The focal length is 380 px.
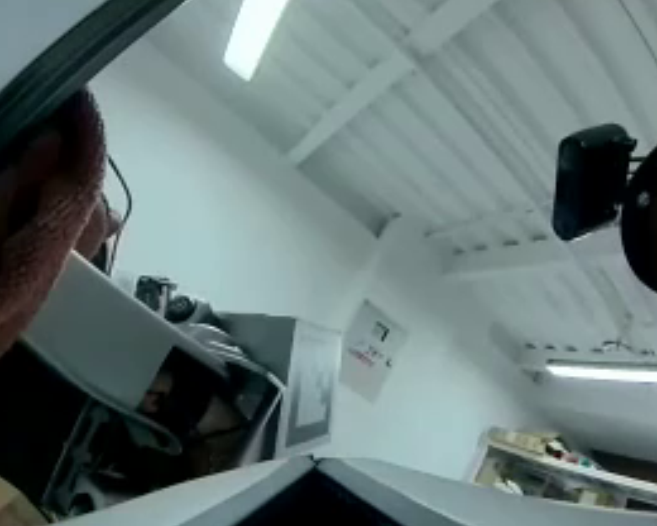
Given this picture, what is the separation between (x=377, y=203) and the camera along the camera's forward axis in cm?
288.2

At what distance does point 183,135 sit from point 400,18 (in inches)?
58.53

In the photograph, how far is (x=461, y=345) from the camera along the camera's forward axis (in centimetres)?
302.7

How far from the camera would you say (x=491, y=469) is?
2.991 metres

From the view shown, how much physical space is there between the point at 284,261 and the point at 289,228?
0.228 metres

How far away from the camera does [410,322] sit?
2765 millimetres

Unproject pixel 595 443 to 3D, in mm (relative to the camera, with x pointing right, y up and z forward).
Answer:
(3487, -2353, 4148)

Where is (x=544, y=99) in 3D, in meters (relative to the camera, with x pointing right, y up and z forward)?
(0.937, 0.707, 1.464)

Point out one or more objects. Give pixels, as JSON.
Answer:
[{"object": "cloth", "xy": [16, 231]}]

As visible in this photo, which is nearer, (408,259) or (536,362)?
(408,259)

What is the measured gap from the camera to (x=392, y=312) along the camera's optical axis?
2699 millimetres

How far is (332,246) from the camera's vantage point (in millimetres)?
2689

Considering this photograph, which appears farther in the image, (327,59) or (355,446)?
(355,446)

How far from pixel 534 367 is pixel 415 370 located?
4.967 ft

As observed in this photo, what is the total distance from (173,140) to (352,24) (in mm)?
1298

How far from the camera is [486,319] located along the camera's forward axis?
323.6cm

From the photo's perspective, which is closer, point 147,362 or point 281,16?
point 147,362

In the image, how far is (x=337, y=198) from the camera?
2772 millimetres
